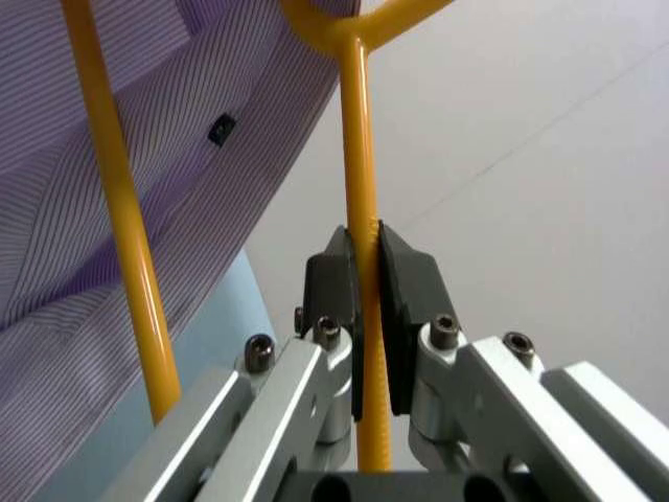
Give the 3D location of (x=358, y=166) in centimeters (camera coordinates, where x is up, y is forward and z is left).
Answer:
(2.4, 12.5, -1.0)

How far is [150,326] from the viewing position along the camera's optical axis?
11.8 cm

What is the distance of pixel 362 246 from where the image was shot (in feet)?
0.394

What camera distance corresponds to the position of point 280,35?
15.9 cm

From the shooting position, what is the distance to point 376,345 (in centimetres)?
11.8

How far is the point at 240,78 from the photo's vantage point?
0.157 meters

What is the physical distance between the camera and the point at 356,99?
0.128m

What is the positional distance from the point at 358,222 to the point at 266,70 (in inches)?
3.16

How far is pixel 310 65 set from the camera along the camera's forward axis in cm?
16.2

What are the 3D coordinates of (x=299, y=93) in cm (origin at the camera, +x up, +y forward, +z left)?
(5.8, 16.4, 1.6)

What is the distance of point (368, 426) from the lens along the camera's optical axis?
0.117m

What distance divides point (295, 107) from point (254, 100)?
0.065ft

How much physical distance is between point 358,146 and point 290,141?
0.057 meters

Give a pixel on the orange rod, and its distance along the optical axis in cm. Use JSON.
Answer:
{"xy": [362, 158], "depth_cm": 12.5}

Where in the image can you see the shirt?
(157, 158)

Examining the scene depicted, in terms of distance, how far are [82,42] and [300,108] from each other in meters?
0.090
